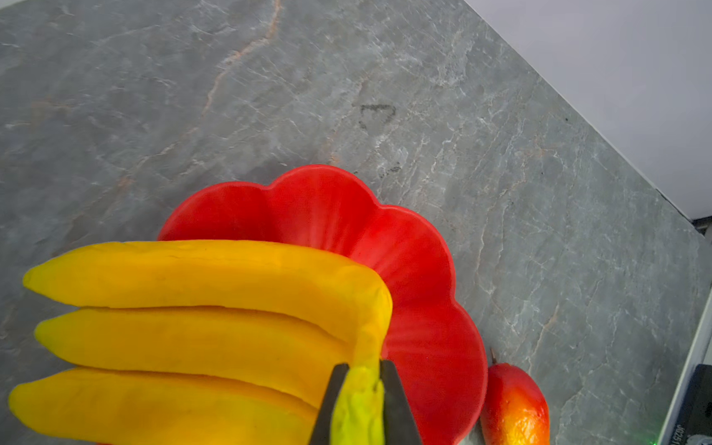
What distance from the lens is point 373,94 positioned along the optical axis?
0.32m

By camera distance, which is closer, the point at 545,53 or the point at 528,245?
the point at 528,245

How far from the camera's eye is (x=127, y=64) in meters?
0.27

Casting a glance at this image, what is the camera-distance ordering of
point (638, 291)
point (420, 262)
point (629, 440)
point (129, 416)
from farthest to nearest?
point (638, 291), point (629, 440), point (420, 262), point (129, 416)

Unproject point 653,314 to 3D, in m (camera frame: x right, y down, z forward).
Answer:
(0.328, 0.094, 0.312)

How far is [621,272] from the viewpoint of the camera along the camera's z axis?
1.045 ft

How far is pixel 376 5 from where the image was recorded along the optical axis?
1.177ft

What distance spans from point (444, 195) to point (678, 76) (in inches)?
11.66

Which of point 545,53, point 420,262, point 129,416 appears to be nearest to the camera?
point 129,416

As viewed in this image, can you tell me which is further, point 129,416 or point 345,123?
point 345,123

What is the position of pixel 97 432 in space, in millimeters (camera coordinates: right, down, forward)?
(-129, 98, 141)

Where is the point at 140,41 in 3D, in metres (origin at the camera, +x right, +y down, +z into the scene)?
(-0.216, -0.170, 0.280)

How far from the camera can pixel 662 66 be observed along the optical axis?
0.32 metres

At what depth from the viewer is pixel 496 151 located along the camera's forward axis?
33.1 cm

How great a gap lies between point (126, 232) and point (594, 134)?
1.764 feet

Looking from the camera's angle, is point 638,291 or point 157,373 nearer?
point 157,373

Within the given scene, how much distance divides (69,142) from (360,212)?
25.7 centimetres

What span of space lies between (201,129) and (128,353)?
19.1cm

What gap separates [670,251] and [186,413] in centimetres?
51.1

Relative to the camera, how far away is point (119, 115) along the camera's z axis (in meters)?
0.26

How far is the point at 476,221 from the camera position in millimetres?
299

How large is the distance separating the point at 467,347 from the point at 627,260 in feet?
0.89

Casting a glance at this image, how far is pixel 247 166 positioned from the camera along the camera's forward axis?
0.871 feet
